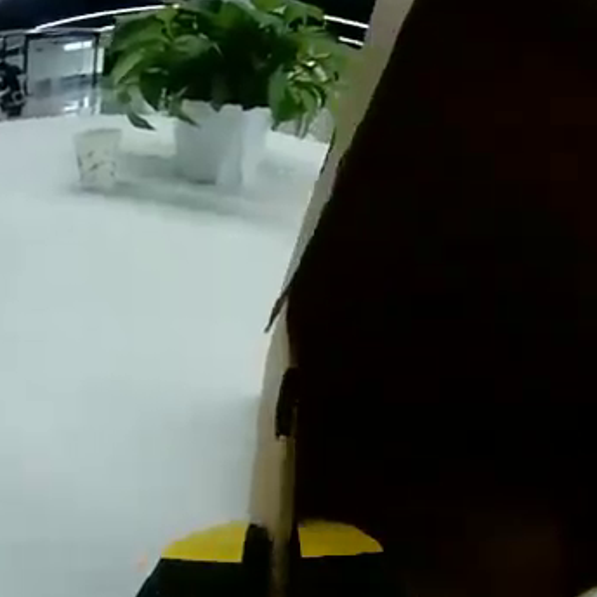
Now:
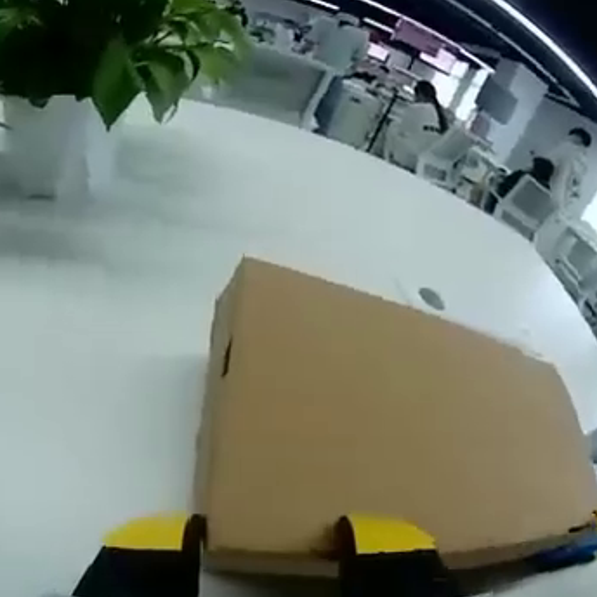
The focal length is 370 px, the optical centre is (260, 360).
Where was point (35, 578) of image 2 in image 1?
[206, 375]
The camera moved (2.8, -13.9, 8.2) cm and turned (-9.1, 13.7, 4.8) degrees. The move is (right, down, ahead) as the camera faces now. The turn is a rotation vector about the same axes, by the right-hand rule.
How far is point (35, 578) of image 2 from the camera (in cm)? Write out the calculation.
In image 1: (206, 375)
Lens distortion: too large to triangulate
Depth ≈ 14.3 cm
